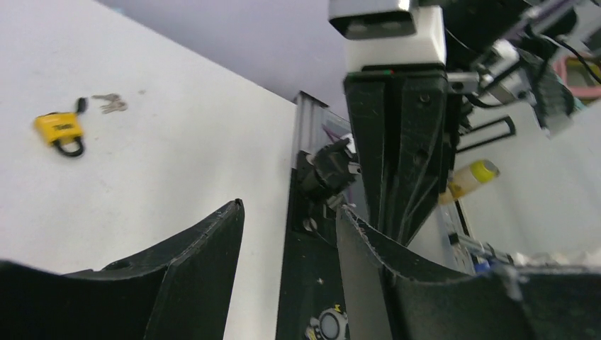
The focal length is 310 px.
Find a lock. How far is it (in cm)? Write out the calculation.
Location: (57, 125)
Endpoints: (60, 113), (79, 155)
Size in the image = sqrt((79 - 60)**2 + (155 - 113)**2) = 46 px
Actual size ~ 6.3 cm
Depth = focal length * actual size / size in the image = 310 * 6.3 / 46 = 42.5 cm
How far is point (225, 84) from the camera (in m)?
0.683
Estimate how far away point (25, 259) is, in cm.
35.0
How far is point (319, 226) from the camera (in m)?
0.605
